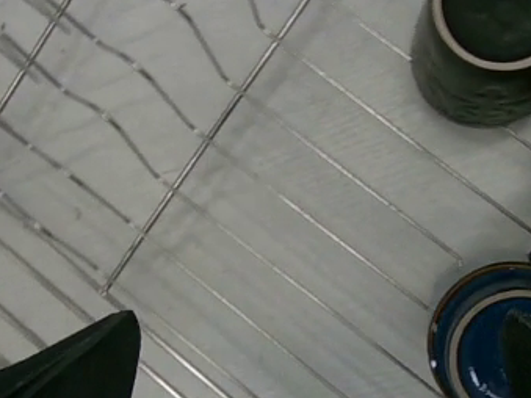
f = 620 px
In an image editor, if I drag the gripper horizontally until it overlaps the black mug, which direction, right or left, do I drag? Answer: Right.
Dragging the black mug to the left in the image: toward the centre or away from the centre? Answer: Toward the centre.
